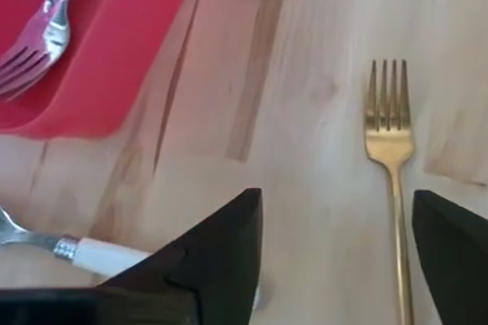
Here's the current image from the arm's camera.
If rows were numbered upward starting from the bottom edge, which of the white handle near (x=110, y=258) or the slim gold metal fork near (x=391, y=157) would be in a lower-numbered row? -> the white handle
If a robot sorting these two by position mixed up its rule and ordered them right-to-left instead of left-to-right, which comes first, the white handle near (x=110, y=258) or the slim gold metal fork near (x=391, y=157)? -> the slim gold metal fork
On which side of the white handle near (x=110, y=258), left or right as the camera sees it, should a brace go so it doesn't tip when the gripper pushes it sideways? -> left
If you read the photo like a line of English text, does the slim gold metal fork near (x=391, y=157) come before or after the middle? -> after
